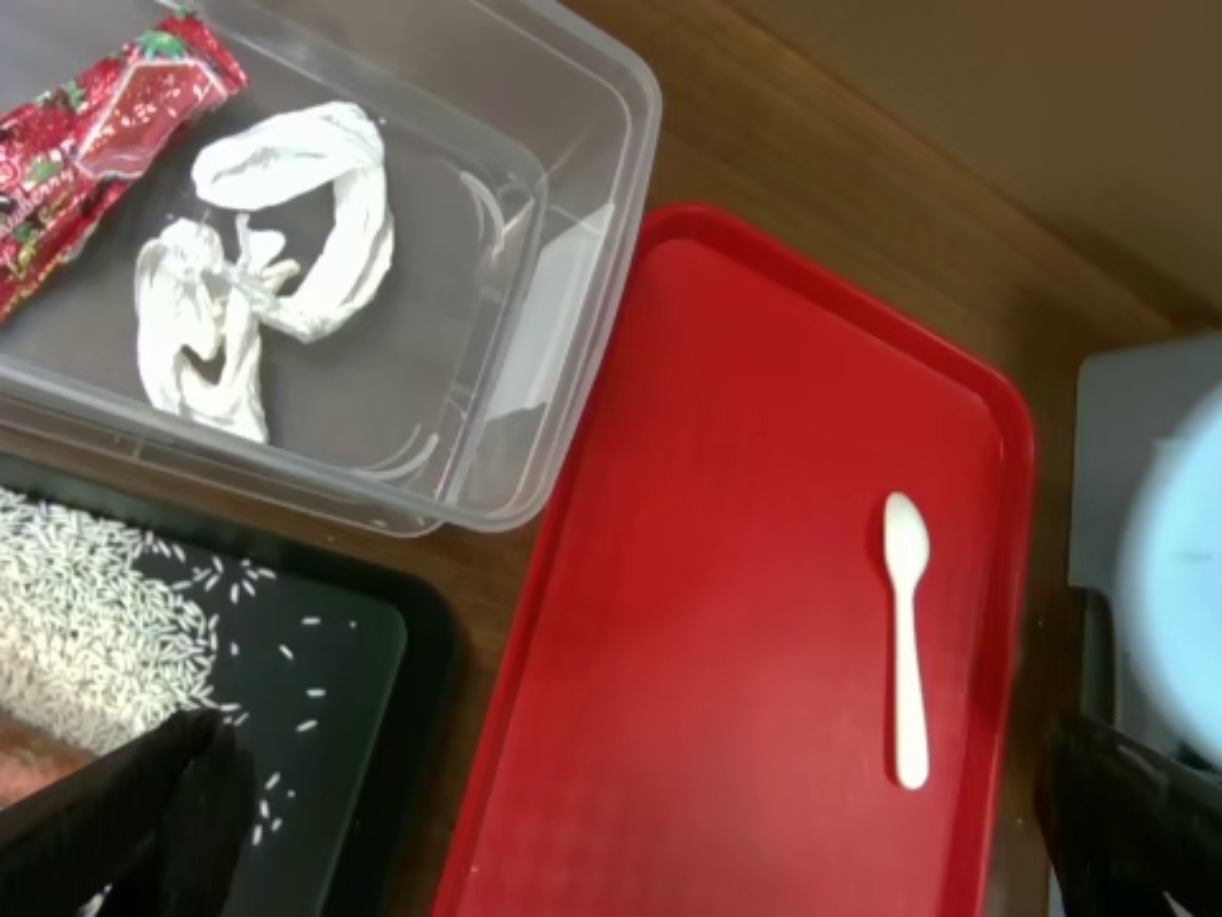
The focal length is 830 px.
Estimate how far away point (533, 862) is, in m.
0.343
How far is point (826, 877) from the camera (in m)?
0.411
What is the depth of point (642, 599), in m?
0.385
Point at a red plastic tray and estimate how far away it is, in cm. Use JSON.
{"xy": [683, 790], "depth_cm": 38.1}
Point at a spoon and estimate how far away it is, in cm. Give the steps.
Pixel: (905, 523)
Opposite edges: (904, 495), (917, 787)
Size in pixels = √((917 - 904)² + (787 - 495)²) = 292 px
Physical size ≈ 15.8 cm
Distance = focal length · physical size / size in pixels = 830 · 15.8 / 292 = 44.9 cm
